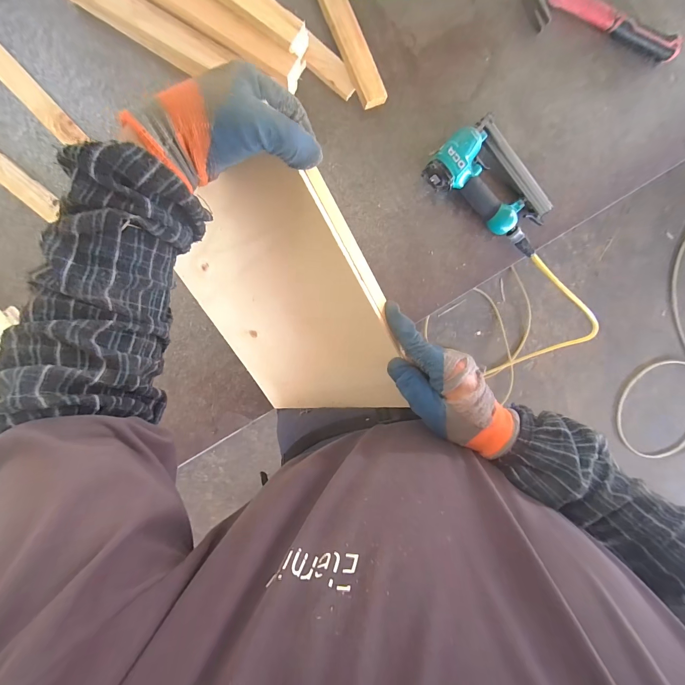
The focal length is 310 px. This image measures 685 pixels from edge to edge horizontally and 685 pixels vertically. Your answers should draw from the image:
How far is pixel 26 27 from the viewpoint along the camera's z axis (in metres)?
0.474

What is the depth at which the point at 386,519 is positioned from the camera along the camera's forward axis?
0.225 m

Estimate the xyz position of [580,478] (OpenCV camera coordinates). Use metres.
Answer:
(0.209, 0.119, 0.272)

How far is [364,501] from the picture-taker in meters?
0.241

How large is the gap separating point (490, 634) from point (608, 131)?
86.4cm

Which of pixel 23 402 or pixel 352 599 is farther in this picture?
pixel 23 402

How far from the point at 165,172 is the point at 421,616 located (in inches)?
12.75

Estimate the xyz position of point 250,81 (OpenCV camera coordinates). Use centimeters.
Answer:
(-7.3, -20.6, 24.4)

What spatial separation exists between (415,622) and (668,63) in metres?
1.033

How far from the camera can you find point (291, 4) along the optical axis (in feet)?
1.738

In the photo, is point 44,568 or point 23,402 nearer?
point 44,568

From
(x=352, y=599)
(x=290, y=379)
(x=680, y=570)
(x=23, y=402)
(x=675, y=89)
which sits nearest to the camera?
(x=352, y=599)

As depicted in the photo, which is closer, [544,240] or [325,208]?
[325,208]

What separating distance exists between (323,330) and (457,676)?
0.966 feet

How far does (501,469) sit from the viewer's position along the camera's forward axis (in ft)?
0.999

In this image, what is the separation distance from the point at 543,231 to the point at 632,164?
243 millimetres

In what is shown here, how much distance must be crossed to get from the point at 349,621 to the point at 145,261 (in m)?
0.282

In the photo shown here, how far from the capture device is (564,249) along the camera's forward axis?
1471mm

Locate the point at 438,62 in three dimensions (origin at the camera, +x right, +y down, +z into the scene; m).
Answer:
(0.176, -0.512, 0.567)

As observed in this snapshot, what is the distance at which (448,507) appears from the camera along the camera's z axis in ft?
0.794

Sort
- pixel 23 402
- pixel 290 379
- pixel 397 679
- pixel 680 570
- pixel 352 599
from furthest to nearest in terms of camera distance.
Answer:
pixel 290 379 → pixel 680 570 → pixel 23 402 → pixel 352 599 → pixel 397 679

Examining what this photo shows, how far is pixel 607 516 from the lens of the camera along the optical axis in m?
0.288

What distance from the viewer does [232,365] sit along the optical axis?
0.561 meters
